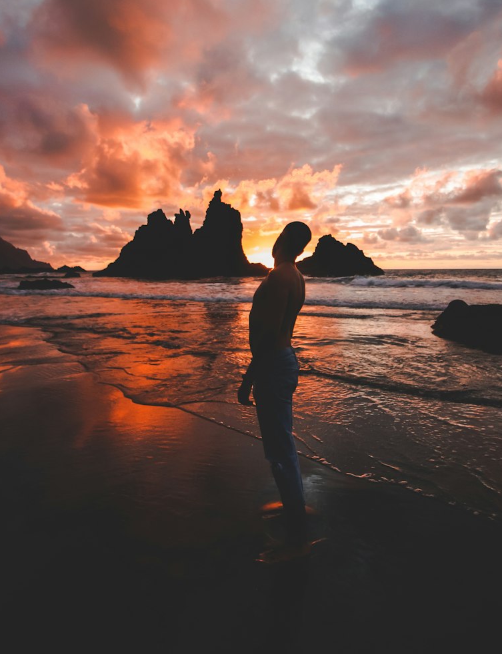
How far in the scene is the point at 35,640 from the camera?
6.30 feet

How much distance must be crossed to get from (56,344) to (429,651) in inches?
403

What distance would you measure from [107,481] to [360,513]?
226 cm

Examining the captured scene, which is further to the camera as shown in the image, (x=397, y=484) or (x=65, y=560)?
(x=397, y=484)

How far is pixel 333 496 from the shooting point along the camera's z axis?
3200mm

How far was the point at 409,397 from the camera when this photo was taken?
18.7 ft

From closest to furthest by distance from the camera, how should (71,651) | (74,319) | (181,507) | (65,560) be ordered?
(71,651), (65,560), (181,507), (74,319)

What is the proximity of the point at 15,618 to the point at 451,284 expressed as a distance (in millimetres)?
38626

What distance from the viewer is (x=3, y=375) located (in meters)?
6.81

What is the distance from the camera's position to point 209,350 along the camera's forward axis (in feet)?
31.2

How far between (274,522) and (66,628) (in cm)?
147

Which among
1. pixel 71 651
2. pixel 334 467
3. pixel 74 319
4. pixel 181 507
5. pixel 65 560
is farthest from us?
pixel 74 319

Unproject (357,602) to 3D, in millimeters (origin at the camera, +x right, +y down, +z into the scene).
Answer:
(629, 1623, 2125)

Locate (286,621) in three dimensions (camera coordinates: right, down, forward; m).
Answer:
(0.20, 1.64, 2.03)

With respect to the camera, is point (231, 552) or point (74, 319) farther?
point (74, 319)

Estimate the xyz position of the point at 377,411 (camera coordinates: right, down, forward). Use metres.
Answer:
(1.81, 1.22, 5.13)

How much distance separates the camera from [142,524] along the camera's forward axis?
284 cm

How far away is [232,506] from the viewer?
3.06 m

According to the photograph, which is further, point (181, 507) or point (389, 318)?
point (389, 318)

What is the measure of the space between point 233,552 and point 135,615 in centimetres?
70

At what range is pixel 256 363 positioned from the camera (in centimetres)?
264

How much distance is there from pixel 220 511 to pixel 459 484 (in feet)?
7.15

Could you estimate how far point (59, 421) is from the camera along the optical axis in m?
4.82
